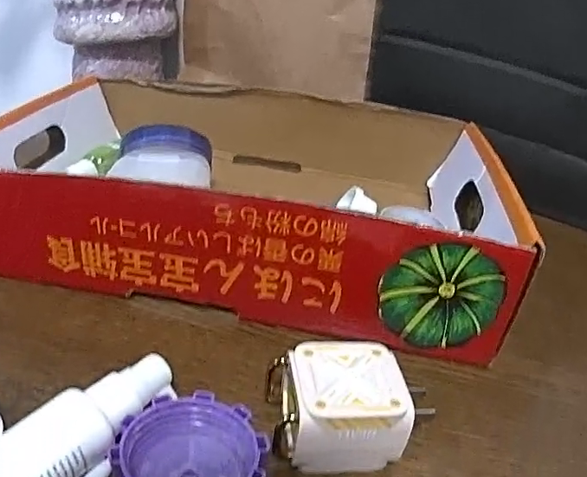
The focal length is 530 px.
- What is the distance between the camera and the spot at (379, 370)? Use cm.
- 19.1 centimetres
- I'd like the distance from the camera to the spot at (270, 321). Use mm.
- 258 millimetres
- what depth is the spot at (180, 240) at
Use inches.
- 9.5 inches
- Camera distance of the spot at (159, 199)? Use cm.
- 23.1 centimetres
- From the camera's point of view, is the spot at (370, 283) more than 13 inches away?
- no
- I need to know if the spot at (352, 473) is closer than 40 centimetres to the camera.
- yes
